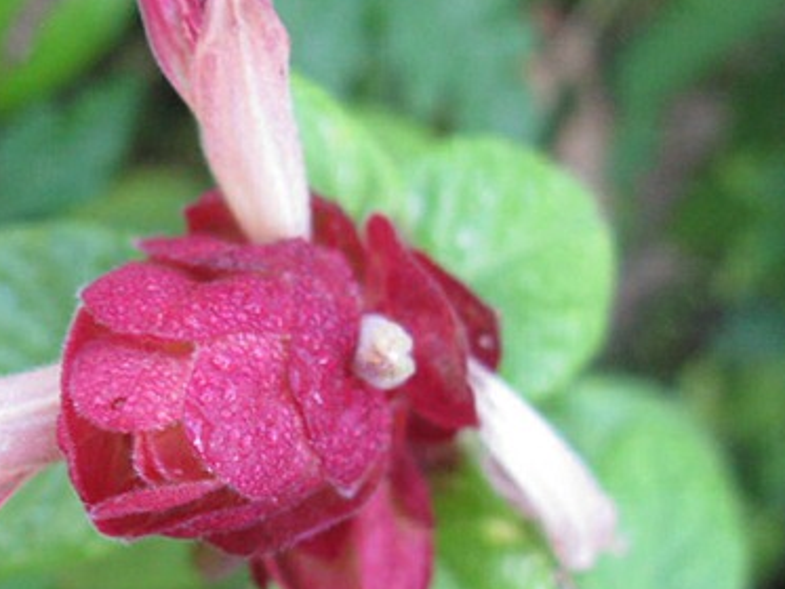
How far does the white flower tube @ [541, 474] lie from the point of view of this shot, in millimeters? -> It's roughly 145 mm from the lens.
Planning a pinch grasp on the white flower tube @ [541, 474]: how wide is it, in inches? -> Close to 0.2 in.
